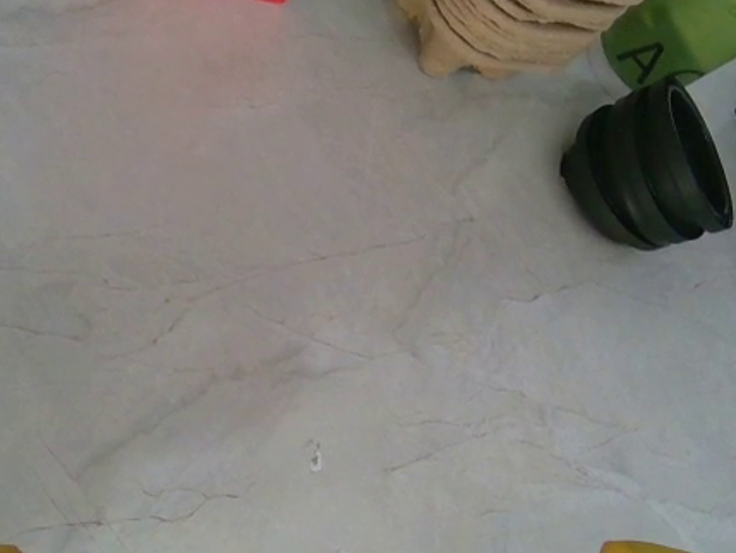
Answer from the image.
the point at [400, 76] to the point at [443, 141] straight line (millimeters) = 43
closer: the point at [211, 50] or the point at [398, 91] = point at [211, 50]
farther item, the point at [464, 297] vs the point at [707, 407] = point at [707, 407]
